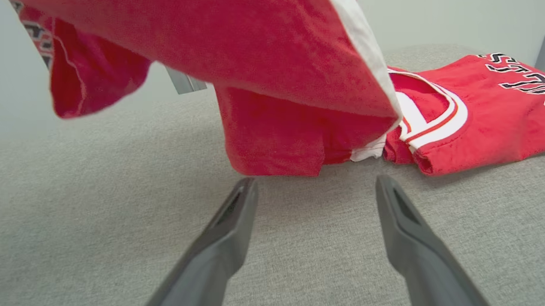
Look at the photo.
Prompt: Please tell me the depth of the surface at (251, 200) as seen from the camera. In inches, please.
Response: I'd say 3.9in.

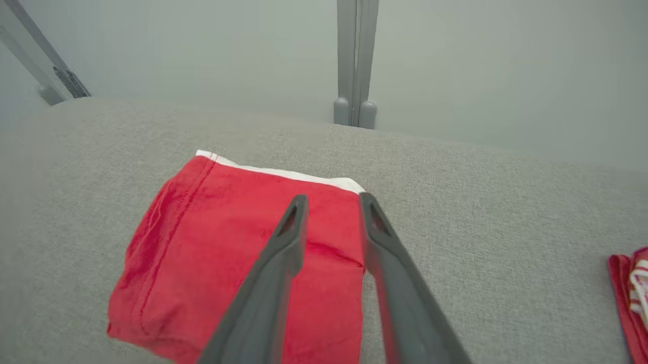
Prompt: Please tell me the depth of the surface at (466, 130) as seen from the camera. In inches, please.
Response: I'd say 22.8in.

